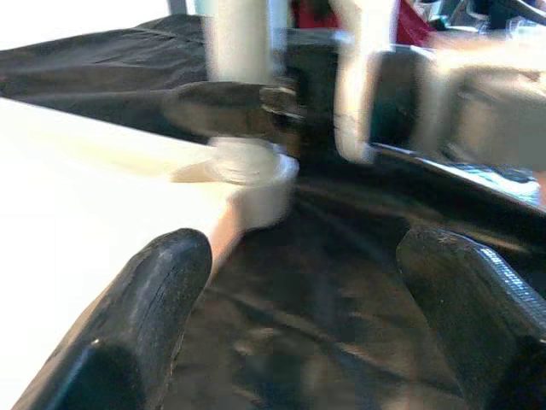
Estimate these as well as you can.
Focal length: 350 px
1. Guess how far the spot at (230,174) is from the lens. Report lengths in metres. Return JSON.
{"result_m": 0.196}
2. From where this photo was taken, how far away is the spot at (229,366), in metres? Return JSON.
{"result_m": 0.149}
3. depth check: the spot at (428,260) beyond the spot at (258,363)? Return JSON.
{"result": false}
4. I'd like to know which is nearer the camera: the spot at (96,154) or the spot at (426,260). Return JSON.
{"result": "spot at (426,260)"}
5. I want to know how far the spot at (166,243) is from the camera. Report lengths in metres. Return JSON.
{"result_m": 0.082}
